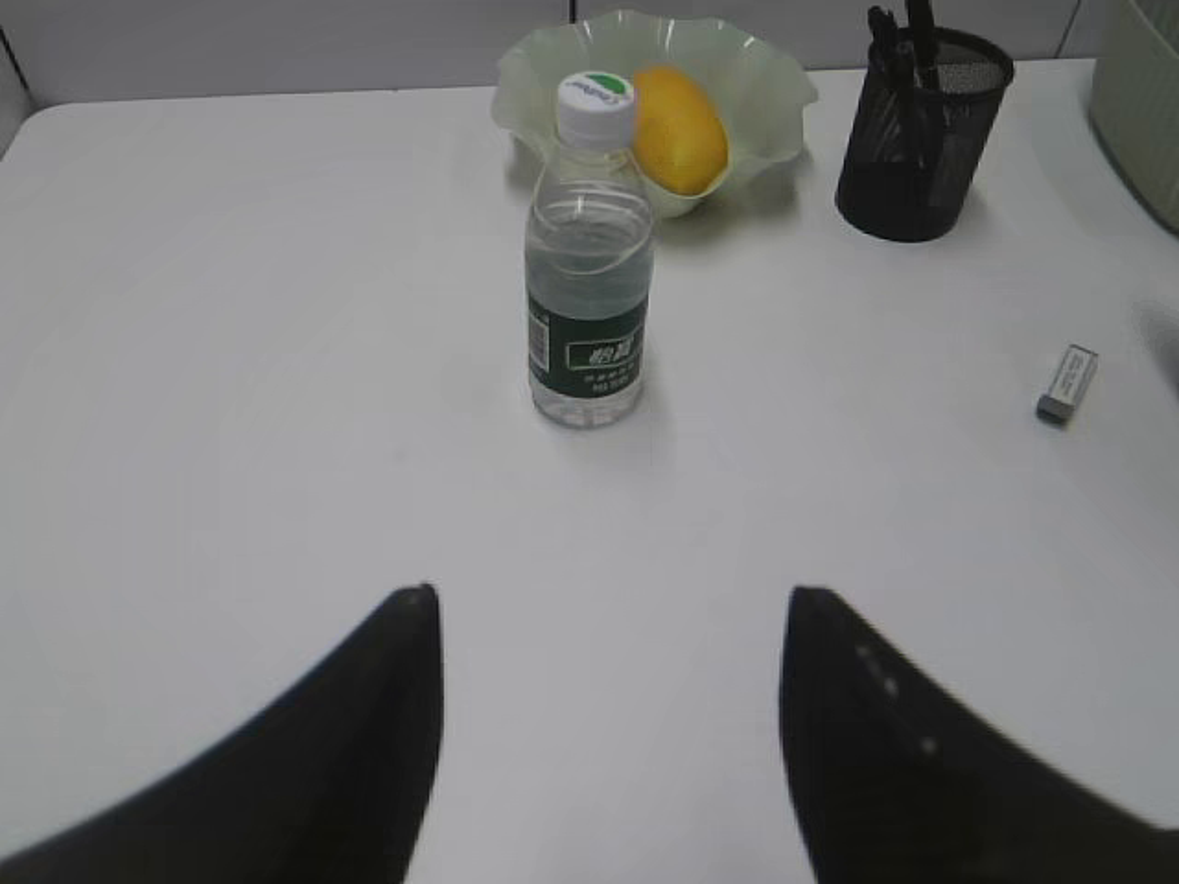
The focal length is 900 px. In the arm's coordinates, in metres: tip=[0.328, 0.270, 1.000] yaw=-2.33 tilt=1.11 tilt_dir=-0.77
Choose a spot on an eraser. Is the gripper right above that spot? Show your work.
Eraser: pixel (1058, 404)
Spot straight below the gripper: below the picture
Error right in the picture ≈ 0.242 m
Error up in the picture ≈ 0.264 m
Picture right, in the arm's axes = (cos(yaw), sin(yaw)) = (cos(-2.33), sin(-2.33)) = (-0.688, -0.725)
Picture up, in the arm's axes = (-sin(yaw), cos(yaw)) = (0.725, -0.688)
Move = error right · picture right + error up · picture up = 0.242 · (-0.688, -0.725) + 0.264 · (0.725, -0.688) = (0.025, -0.357) m
New position = tip + move = (0.328, 0.270) + (0.025, -0.357) = (0.353, -0.087) m
Distance to move = √(0.025² + (-0.357)²) = 0.358 m
Lined up (within 0.02 m)? 0.358 ≥ 0.02, so no
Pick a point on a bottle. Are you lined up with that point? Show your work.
Bottle: pixel (586, 244)
Spot straight below the gripper: below the picture
Error right in the picture ≈ -0.002 m
Error up in the picture ≈ 0.255 m
Picture right, in the arm's axes = (cos(yaw), sin(yaw)) = (cos(-2.33), sin(-2.33)) = (-0.688, -0.725)
Picture up, in the arm's axes = (-sin(yaw), cos(yaw)) = (0.725, -0.688)
Move = error right · picture right + error up · picture up = -0.002 · (-0.688, -0.725) + 0.255 · (0.725, -0.688) = (0.186, -0.174) m
New position = tip + move = (0.328, 0.270) + (0.186, -0.174) = (0.514, 0.096) m
Distance to move = √(0.186² + (-0.174)²) = 0.255 m
Lined up (within 0.02 m)? 0.255 ≥ 0.02, so no
